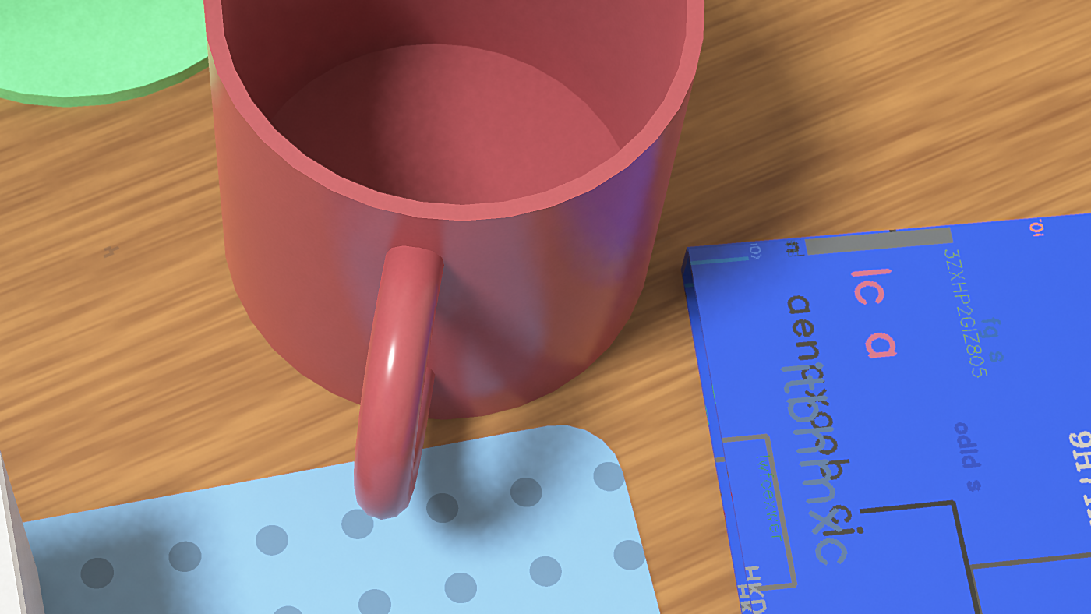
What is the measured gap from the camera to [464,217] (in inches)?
15.98

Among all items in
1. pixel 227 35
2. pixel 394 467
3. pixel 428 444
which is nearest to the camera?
pixel 394 467

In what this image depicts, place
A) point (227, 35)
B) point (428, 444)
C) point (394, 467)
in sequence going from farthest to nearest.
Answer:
point (428, 444) → point (227, 35) → point (394, 467)

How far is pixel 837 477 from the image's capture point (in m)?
0.467

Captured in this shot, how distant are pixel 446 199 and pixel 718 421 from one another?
0.235 ft

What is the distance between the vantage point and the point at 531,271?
427mm

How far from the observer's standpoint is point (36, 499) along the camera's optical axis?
0.464 meters

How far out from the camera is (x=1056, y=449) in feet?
1.551

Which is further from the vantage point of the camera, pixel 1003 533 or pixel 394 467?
pixel 1003 533

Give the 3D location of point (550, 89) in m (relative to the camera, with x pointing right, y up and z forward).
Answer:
(0.001, 0.045, 0.507)

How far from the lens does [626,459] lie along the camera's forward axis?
477mm

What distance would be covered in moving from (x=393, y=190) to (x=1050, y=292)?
0.132 m

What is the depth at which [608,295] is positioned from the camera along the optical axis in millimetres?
459

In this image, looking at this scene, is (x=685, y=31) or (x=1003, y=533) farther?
(x=1003, y=533)

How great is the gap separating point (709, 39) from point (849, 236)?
5.8cm

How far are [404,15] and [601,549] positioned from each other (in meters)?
0.116

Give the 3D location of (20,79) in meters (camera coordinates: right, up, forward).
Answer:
(-0.106, 0.046, 0.500)

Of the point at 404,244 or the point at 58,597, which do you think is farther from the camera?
the point at 58,597

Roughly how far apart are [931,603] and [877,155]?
102mm

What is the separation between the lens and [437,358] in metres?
0.453

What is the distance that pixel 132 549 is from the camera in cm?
46.1

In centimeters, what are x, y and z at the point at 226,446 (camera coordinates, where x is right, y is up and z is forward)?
(-6.1, -2.6, 47.2)

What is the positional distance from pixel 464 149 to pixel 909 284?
0.305 feet
